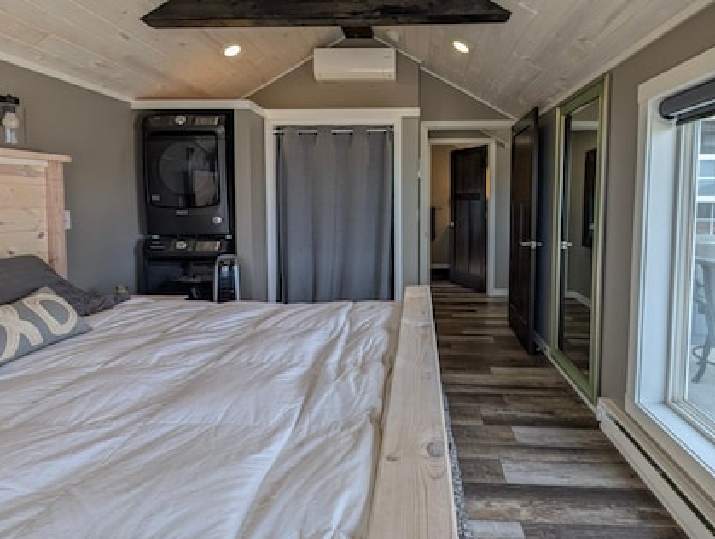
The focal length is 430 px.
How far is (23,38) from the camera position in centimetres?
232

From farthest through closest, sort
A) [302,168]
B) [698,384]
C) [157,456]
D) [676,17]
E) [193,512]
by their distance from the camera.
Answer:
[302,168] > [698,384] > [676,17] > [157,456] > [193,512]

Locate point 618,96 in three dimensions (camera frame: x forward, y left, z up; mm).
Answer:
(2127, -1437, 953)

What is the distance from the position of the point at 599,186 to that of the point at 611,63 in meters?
0.70

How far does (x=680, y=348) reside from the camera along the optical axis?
2040 millimetres

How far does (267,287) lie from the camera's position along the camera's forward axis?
12.8 ft

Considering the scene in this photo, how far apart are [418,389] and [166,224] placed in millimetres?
2898

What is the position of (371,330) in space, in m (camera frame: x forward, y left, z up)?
(1.86, -0.07, -0.24)

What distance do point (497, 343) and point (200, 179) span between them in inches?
113

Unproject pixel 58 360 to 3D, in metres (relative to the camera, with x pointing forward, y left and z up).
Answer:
(1.64, 1.01, -0.30)

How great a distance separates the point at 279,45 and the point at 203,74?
658 mm

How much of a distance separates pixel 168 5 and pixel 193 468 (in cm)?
261

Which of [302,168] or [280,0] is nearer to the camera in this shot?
[280,0]

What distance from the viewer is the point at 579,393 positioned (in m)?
2.82

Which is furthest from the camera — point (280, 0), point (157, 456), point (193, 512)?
point (280, 0)

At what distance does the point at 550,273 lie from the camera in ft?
11.0

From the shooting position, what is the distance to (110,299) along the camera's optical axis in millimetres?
2426

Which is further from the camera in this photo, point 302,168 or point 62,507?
point 302,168

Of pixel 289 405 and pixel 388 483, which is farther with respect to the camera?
pixel 289 405

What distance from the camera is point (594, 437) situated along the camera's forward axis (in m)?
2.37

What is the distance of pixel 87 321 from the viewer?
2.13m

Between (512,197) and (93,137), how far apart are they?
11.3 ft

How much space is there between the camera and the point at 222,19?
2503mm
